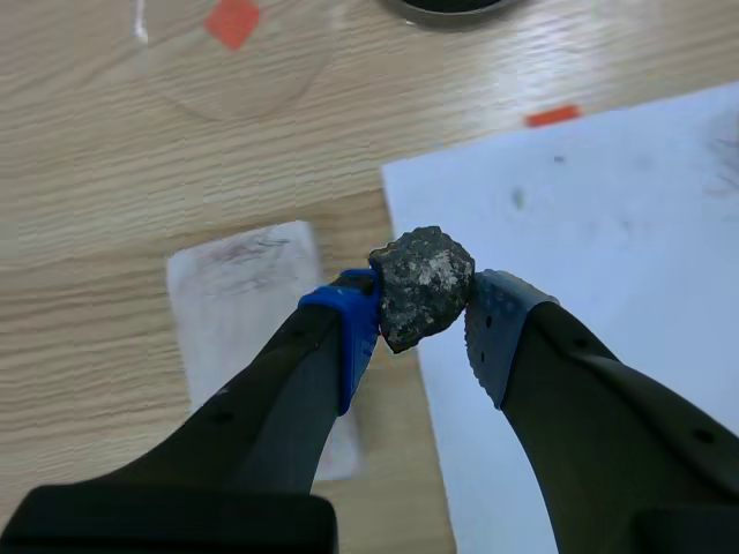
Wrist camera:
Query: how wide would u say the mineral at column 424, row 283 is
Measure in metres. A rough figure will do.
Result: Roughly 0.03 m
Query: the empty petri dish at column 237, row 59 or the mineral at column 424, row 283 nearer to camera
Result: The mineral
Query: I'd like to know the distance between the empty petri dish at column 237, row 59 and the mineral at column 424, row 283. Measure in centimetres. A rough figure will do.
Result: Roughly 14 cm
